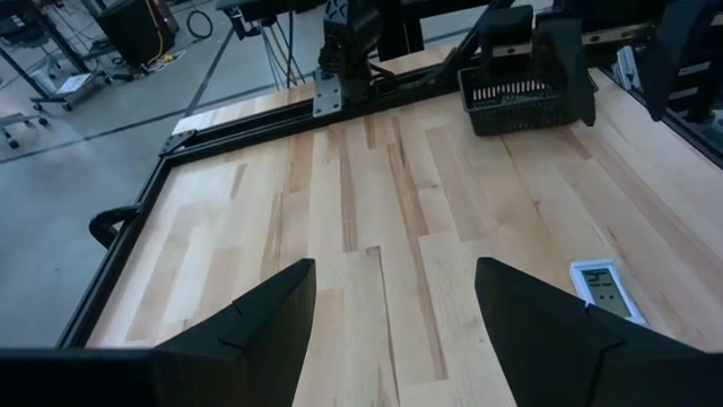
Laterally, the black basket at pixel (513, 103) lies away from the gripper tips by one hundred seventy-two millimetres right.
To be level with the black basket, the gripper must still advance three hundred seventy-one millimetres.
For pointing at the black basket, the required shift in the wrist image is up.
